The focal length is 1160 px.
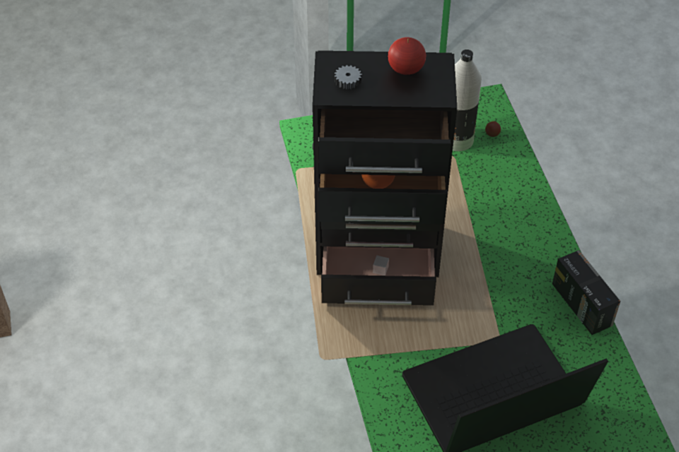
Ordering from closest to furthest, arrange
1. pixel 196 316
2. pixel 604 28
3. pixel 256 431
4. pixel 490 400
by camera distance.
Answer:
pixel 490 400 < pixel 256 431 < pixel 196 316 < pixel 604 28

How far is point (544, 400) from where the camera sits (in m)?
2.48

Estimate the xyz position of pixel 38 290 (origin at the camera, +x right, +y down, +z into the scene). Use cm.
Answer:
(-103.3, 22.2, 398.1)

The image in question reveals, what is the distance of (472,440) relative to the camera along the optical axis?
8.210ft

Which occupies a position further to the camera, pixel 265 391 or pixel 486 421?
pixel 265 391

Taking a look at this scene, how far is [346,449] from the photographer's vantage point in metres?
3.59

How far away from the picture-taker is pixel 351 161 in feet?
7.82

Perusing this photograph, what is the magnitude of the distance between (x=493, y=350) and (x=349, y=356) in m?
0.34

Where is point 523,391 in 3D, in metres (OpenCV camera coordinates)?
(0.377, 0.341, 2.381)

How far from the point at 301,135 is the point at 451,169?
421mm

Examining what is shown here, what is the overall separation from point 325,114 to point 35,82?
249.0cm

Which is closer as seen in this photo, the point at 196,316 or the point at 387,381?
the point at 387,381

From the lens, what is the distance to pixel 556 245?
2.91 metres

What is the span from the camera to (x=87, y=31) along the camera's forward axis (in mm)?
4846

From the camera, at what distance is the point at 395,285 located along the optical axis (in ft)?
8.93

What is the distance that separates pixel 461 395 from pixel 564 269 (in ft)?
1.32

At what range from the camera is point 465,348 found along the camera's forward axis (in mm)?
2700
